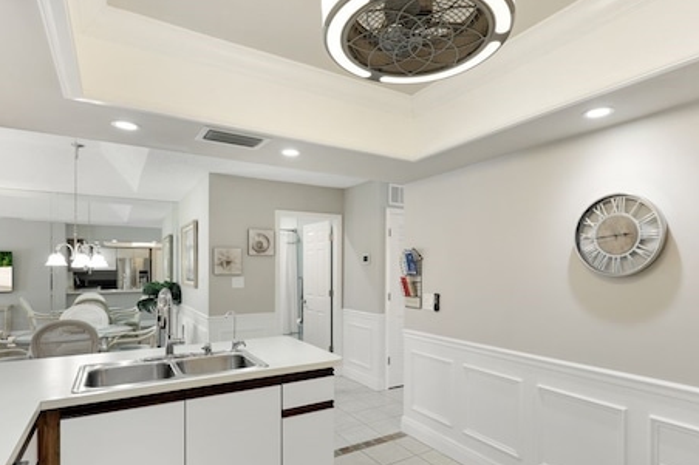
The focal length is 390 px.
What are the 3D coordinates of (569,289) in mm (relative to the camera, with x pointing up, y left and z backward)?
(-345, -1302, -2183)

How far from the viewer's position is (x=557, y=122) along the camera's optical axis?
2.08m

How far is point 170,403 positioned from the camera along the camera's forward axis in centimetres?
177

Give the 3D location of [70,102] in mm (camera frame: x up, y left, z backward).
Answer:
(594, 1304, -1959)

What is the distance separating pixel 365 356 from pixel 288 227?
10.5 feet

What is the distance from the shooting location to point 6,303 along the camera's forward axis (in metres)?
8.01

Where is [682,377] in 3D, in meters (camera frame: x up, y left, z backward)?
(-0.69, -1.58, -1.68)

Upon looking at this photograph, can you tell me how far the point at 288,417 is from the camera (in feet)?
6.70

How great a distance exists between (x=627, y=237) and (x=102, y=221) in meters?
9.93

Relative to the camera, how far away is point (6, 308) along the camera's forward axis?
25.7 ft

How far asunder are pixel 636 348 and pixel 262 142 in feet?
7.83

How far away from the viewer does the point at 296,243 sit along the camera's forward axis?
720 centimetres

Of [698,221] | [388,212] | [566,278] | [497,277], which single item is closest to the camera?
[698,221]

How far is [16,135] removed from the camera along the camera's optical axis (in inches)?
143

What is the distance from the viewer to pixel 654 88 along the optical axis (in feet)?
5.51

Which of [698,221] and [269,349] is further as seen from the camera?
[269,349]

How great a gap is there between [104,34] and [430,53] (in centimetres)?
157

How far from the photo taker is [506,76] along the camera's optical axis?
88.0 inches

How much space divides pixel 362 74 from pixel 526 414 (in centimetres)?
223

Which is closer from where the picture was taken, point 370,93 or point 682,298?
point 682,298

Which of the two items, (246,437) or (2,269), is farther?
(2,269)

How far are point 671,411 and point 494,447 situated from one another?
116 cm

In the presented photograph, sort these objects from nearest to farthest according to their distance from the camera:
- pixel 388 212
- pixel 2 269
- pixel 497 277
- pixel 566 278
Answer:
pixel 566 278 < pixel 497 277 < pixel 388 212 < pixel 2 269
